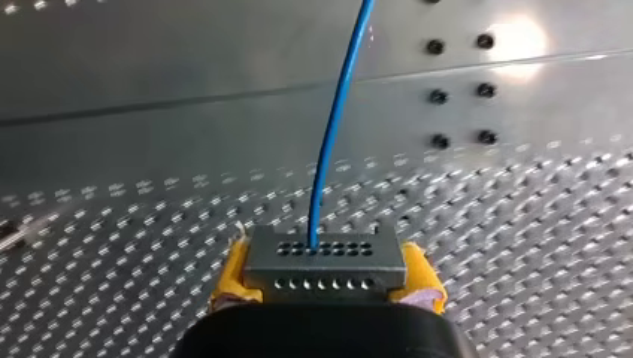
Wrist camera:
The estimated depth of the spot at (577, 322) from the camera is 342 mm.
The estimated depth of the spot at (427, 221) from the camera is 319 mm.
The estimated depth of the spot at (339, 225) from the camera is 322 mm.
